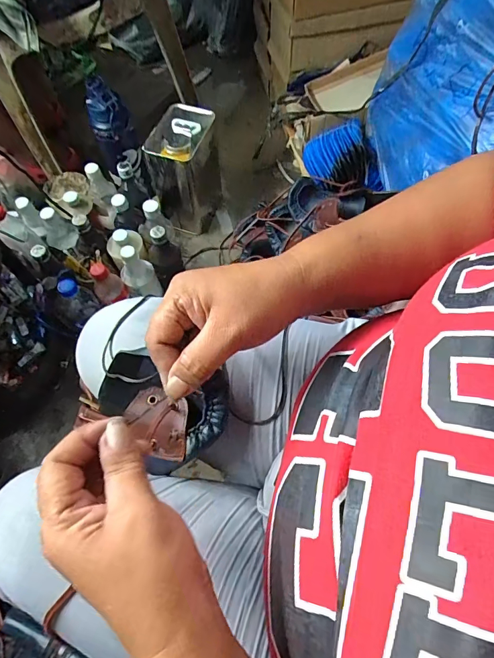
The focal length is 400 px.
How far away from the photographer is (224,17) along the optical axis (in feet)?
3.91

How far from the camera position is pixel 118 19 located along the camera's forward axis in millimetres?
750

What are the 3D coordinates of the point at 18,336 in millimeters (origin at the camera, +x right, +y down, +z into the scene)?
(-455, 15, 789)

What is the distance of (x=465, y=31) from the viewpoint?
1.742 ft

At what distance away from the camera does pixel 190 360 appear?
0.782 feet

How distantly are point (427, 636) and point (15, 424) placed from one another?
2.801 ft

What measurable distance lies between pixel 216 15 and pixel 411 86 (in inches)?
34.78

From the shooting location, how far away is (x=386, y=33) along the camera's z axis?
924 millimetres

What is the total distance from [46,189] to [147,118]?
62.0 centimetres

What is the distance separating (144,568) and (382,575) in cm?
10.7

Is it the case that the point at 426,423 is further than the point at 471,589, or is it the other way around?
the point at 426,423

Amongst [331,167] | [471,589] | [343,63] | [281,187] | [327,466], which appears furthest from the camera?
[281,187]

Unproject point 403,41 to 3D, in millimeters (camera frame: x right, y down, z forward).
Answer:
(250, -459, 631)

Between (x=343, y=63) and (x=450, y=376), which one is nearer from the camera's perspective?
(x=450, y=376)

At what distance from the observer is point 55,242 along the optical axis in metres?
0.84

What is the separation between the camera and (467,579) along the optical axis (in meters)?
0.13

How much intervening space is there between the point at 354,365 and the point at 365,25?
96.6 centimetres

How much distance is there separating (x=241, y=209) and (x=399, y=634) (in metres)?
1.00

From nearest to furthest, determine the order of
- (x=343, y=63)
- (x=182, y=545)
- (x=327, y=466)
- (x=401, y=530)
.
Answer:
(x=401, y=530)
(x=182, y=545)
(x=327, y=466)
(x=343, y=63)

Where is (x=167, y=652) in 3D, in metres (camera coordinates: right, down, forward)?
(-0.036, 0.147, 0.180)

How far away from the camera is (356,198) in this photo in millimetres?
677

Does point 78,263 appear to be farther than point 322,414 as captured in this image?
Yes

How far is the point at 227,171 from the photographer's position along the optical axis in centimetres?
100.5
